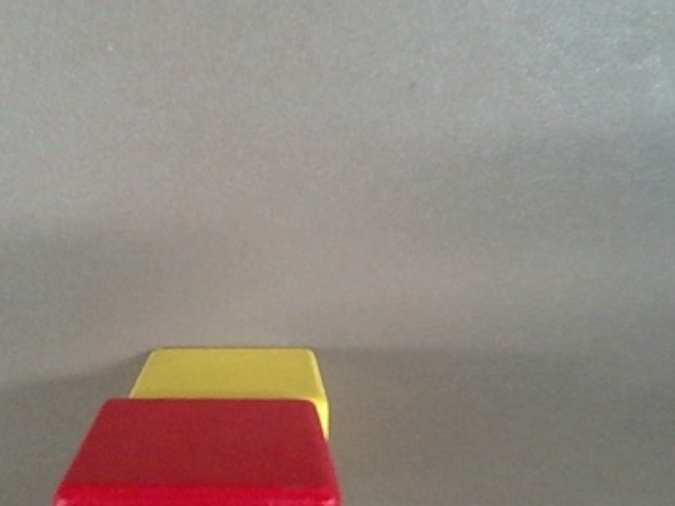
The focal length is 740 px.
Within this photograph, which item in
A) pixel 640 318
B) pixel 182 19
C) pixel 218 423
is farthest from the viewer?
pixel 640 318

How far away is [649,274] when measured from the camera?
9.14 inches

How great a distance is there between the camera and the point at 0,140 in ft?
0.696

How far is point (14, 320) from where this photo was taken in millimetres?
219

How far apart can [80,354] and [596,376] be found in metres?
0.162

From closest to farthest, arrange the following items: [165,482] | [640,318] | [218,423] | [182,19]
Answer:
1. [165,482]
2. [218,423]
3. [182,19]
4. [640,318]

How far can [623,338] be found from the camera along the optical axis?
23.4 centimetres

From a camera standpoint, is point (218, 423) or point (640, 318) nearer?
point (218, 423)

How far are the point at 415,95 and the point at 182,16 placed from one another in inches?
2.75

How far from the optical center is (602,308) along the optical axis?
233 millimetres

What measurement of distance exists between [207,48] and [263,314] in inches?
3.13

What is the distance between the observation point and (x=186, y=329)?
8.80 inches

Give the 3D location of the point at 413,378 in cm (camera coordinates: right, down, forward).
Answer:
(2.3, 4.0, 23.1)

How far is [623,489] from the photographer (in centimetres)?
24.1

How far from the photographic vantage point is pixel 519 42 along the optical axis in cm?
22.0

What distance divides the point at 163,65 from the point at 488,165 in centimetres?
9.9

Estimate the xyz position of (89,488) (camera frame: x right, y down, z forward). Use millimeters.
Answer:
(-45, 42, 124)

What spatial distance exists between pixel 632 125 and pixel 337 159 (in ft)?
0.279

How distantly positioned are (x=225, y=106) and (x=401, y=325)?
0.276ft

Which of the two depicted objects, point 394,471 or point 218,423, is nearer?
point 218,423

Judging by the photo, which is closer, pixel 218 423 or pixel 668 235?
pixel 218 423

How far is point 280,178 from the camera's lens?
22.0cm

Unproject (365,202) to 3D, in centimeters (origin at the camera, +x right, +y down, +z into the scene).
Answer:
(0.8, -1.4, 22.3)
